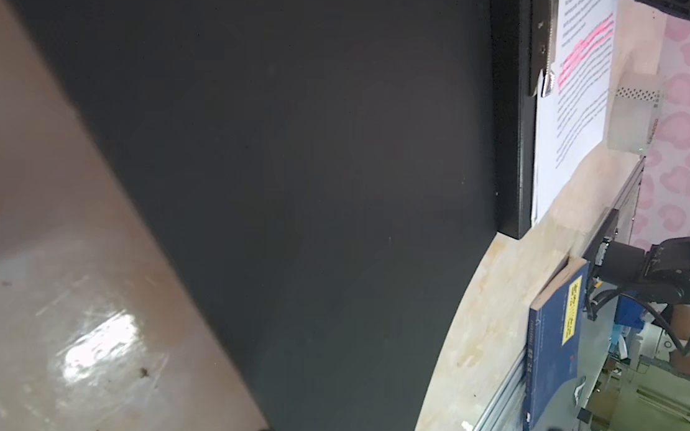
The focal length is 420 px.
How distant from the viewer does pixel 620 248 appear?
22.57 inches

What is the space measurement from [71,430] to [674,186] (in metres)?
0.991

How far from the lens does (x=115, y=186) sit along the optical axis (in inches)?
4.93

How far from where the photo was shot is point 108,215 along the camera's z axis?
0.126 meters

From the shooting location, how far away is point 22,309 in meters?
0.119

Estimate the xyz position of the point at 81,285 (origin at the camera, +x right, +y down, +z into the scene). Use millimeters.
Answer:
(-70, 18, 126)

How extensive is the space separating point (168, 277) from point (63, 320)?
0.088 feet

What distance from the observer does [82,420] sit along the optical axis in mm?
136

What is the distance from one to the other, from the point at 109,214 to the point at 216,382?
0.072 meters

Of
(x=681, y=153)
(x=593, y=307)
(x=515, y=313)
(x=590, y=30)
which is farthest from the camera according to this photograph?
(x=681, y=153)

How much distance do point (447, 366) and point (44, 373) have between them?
25.7 centimetres

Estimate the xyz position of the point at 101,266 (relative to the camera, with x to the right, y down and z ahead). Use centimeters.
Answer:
(-6.6, 1.3, 12.8)

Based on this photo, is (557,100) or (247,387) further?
(557,100)

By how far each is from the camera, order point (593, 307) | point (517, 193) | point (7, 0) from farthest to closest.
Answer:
1. point (593, 307)
2. point (517, 193)
3. point (7, 0)

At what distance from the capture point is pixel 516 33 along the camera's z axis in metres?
0.224

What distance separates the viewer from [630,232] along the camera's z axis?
828mm

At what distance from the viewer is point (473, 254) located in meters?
0.295

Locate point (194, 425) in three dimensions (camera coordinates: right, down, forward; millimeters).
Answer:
(-53, 72, 164)

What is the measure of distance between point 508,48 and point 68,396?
0.242m

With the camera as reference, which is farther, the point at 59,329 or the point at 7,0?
the point at 59,329

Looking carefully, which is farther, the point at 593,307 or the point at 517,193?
the point at 593,307

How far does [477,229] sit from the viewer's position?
11.35 inches

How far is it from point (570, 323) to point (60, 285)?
1.814 feet
